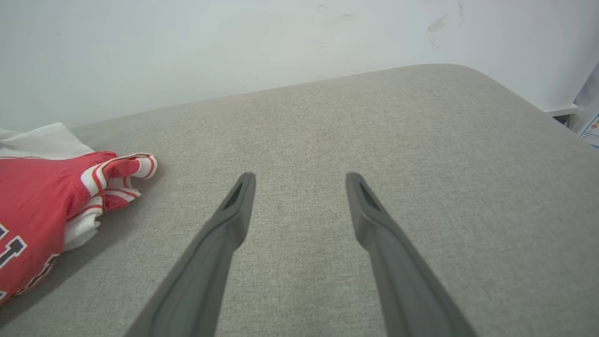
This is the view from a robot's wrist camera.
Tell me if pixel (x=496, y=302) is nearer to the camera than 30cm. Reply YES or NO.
YES
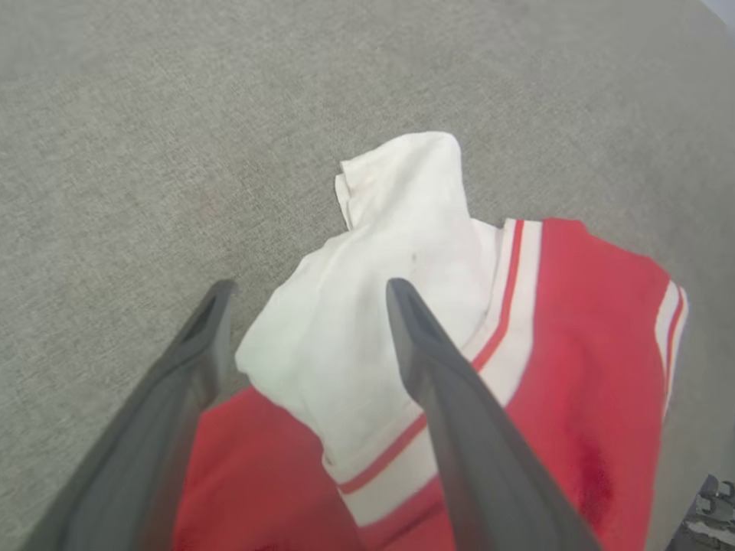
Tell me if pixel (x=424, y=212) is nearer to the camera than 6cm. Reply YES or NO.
NO
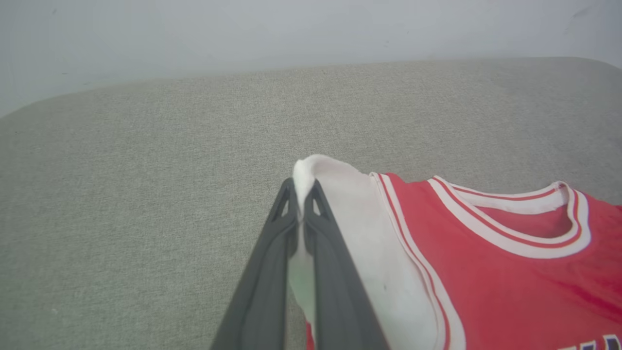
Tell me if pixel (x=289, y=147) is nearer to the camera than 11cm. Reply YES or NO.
NO
